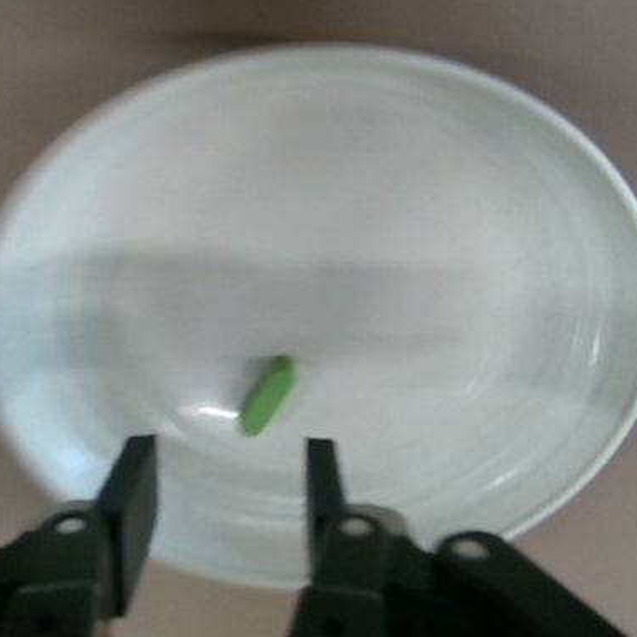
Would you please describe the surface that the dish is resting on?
The dish is resting on a plain, brownish-beige surface.

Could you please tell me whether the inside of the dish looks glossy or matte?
It looks glossy, with bright reflections of light on it.

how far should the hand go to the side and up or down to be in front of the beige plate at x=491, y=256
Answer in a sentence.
Go 2.9 inches to the right and 2.0 inches up.

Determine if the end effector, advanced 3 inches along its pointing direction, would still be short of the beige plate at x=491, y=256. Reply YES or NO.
NO.

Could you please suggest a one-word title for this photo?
Solitary

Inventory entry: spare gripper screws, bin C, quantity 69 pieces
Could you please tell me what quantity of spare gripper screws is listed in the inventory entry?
The entry lists 69 pieces.

